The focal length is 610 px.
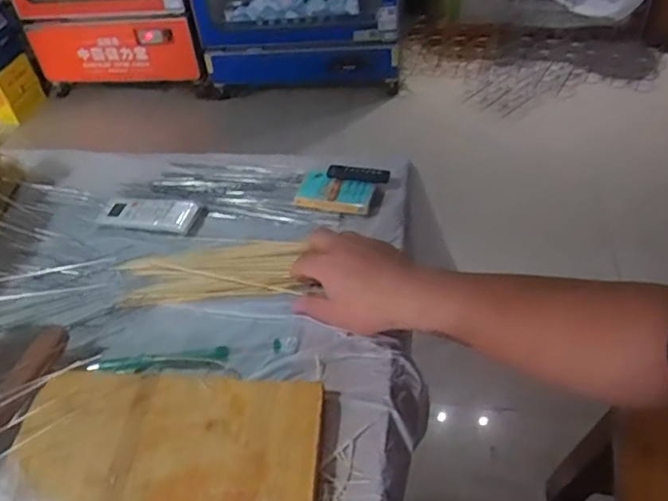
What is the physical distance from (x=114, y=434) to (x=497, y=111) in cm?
182.6

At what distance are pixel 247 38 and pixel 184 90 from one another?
1.181 ft

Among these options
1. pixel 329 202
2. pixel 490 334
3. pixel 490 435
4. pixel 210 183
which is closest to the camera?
pixel 490 334

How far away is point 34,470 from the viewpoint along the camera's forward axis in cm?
51.9

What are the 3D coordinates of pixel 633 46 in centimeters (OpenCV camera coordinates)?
(97.0, -66.5, 206.5)

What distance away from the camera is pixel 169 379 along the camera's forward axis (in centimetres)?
57.0

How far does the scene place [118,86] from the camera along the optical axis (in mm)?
2538

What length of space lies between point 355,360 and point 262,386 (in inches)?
3.88

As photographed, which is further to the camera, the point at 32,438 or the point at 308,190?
the point at 308,190

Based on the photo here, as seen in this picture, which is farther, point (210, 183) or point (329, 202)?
point (210, 183)

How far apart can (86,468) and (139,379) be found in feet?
0.296

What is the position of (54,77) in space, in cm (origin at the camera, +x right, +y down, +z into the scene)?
(-120.1, -74.6, 255.8)

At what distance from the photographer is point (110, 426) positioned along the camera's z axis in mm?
549

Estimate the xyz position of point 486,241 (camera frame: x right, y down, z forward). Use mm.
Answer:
(471, -28, 1932)

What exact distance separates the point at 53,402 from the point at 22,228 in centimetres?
26.3

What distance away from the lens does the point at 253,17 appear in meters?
2.170

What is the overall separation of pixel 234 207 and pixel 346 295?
0.265 m

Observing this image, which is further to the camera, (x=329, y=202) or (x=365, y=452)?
(x=329, y=202)

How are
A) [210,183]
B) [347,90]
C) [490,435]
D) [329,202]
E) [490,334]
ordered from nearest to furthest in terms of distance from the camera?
1. [490,334]
2. [329,202]
3. [210,183]
4. [490,435]
5. [347,90]

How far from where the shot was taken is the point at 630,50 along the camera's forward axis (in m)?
2.064

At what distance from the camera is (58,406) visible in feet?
1.833

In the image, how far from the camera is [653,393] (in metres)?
0.506

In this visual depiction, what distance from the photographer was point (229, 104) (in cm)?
241.2
